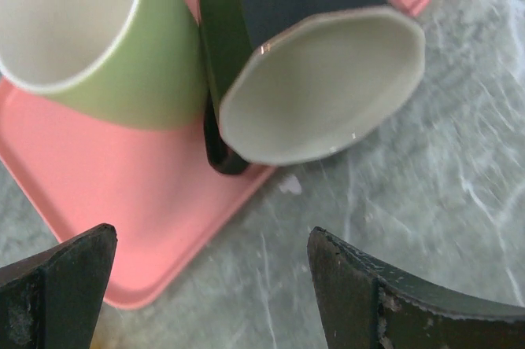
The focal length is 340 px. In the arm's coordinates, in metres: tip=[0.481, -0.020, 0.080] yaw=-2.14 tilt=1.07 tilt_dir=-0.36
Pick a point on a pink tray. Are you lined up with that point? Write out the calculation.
Pink tray: at (100, 172)
Spot straight below the gripper: (250, 233)
Error right in the image ≈ -0.112 m
Error up in the image ≈ 0.043 m
Image right, in the arm's axes = (cos(yaw), sin(yaw)) = (cos(-2.14), sin(-2.14)) = (-0.539, -0.842)
Image up, in the arm's axes = (-sin(yaw), cos(yaw)) = (0.842, -0.539)
Move = error right × image right + error up × image up = -0.112 × (-0.539, -0.842) + 0.043 × (0.842, -0.539) = (0.097, 0.071) m
Goal = tip + move = (0.481, -0.020) + (0.097, 0.071) = (0.578, 0.051) m
Distance to move = √(0.097² + 0.071²) = 0.120 m
Lined up (within 0.02 m)? 0.120 ≥ 0.02, so no
